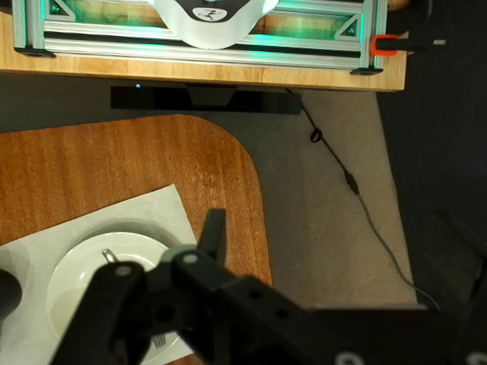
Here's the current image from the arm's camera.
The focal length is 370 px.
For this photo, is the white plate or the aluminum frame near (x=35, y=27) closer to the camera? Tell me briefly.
Should be the aluminum frame.
